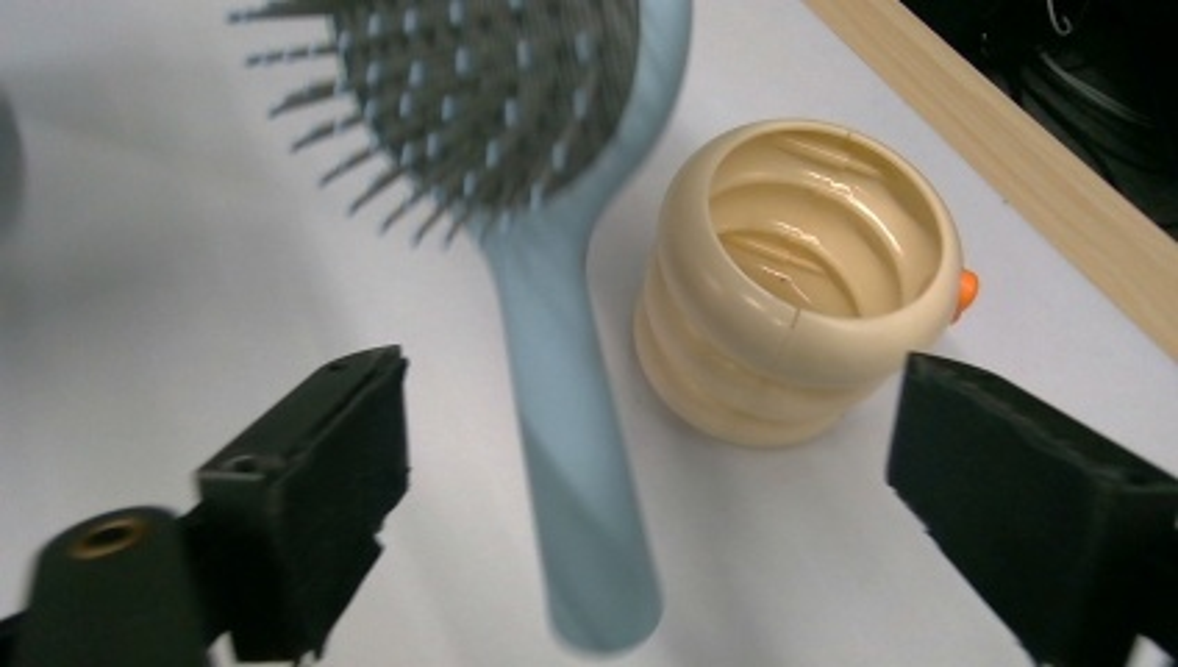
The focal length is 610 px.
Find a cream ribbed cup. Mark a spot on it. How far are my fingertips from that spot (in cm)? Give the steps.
Where the fingertips would meet: at (636, 368), depth ≈ 11.2 cm
Cream ribbed cup: at (804, 284), depth ≈ 24.8 cm
Forward = object depth − fingertip depth = 24.8 − 11.2 = 13.6 cm
Right of the fingertips ≈ 8.0 cm
Down from the fingertips ≈ -2.6 cm
Total distance = √(forward² + right² + down²) = √(13.6² + 8.0² + (-2.6)²) = 16.0 cm
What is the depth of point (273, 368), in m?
0.27
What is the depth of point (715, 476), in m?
0.26
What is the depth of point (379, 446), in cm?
8.1
